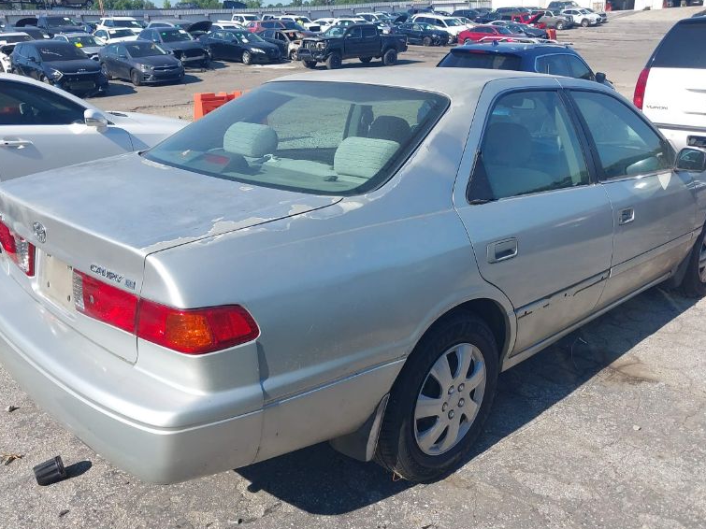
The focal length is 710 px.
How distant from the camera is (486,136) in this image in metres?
3.16

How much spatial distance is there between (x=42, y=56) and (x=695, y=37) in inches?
684

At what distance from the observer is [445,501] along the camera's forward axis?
114 inches

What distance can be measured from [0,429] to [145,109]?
14610 mm

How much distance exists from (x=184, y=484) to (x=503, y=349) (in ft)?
5.05

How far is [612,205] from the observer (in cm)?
369

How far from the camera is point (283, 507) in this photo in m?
2.86

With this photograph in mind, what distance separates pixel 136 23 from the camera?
128 ft

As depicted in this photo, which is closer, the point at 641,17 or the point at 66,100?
the point at 66,100

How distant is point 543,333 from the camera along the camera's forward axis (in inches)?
137

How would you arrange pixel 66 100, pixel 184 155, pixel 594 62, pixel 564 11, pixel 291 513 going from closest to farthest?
pixel 291 513 → pixel 184 155 → pixel 66 100 → pixel 594 62 → pixel 564 11

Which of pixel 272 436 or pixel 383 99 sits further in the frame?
pixel 383 99

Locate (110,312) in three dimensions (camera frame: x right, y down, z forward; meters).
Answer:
(-0.82, 0.16, 2.39)

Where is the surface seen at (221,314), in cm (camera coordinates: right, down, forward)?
(-41, 15, 217)

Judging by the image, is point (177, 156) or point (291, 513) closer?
point (291, 513)

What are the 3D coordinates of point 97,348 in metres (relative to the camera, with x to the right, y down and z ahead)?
(-0.89, 0.29, 2.47)

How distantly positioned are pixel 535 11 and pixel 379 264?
59.7m

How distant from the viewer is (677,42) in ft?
26.1

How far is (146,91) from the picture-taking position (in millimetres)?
21698

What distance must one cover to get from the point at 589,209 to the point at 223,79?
23164 mm

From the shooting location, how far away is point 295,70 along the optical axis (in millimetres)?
27790

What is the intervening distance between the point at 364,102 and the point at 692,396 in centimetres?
233

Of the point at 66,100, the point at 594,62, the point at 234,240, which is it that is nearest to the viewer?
the point at 234,240
